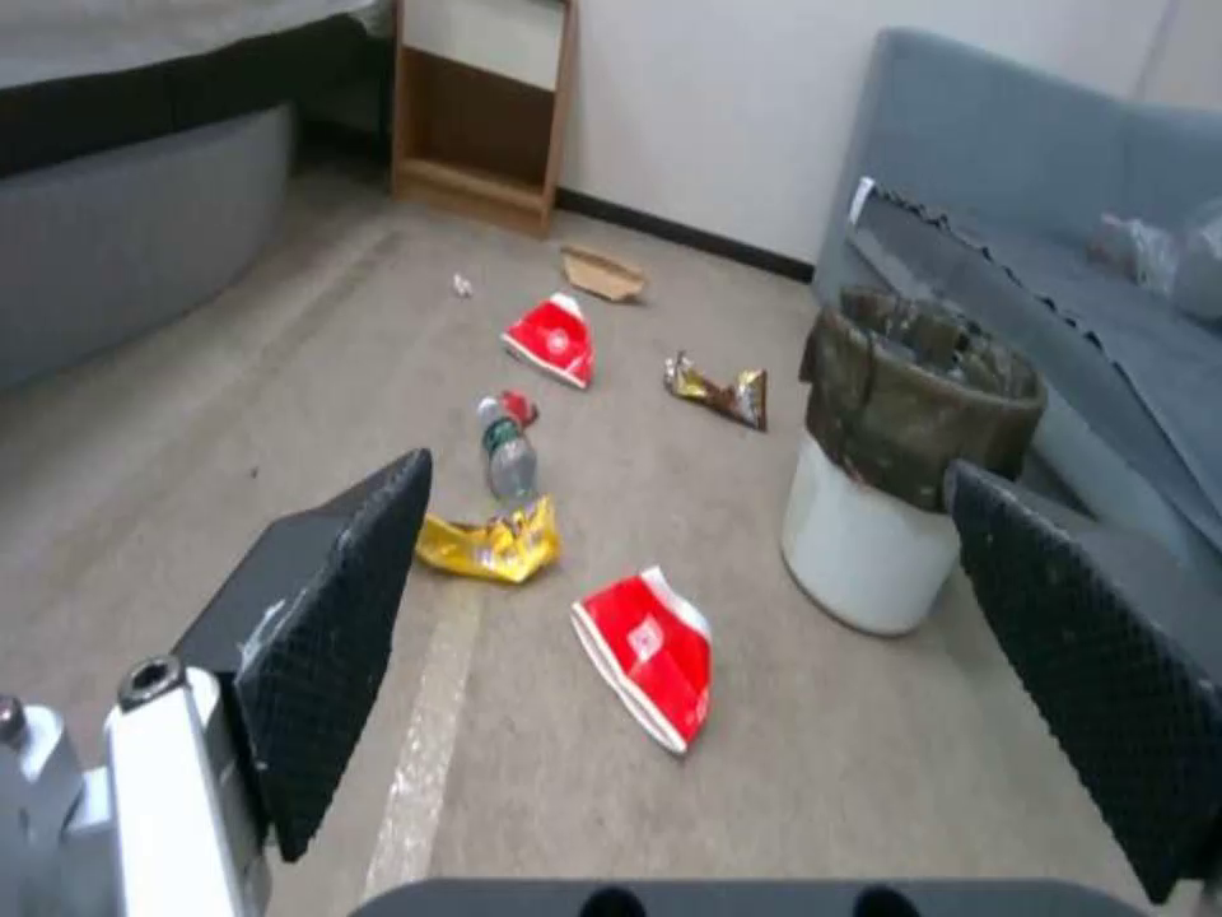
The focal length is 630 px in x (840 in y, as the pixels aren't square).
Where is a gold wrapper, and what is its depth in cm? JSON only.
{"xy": [740, 403], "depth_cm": 109.0}
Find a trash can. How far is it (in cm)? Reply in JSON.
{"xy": [914, 390], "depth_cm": 62.8}
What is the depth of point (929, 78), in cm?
155.5
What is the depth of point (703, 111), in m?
1.75
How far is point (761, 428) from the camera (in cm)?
109.7
